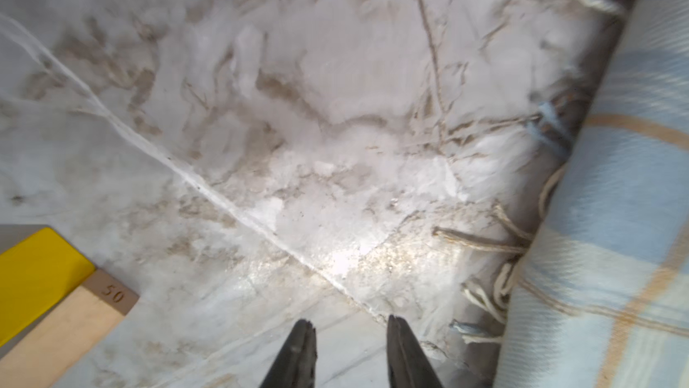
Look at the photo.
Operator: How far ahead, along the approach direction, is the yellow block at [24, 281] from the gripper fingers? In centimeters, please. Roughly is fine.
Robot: 3 centimeters.
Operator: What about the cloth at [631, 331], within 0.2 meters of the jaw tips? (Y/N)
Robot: Y.
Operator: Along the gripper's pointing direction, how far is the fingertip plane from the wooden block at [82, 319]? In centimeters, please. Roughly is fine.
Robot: 3 centimeters.
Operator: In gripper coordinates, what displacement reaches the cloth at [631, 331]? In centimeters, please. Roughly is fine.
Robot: 15 centimeters right; 5 centimeters down; 4 centimeters forward.
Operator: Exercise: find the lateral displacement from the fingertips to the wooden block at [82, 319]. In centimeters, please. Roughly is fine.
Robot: 13 centimeters left.
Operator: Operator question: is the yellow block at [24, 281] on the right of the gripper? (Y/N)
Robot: N.
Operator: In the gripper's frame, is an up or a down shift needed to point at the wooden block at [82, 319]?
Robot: Down.
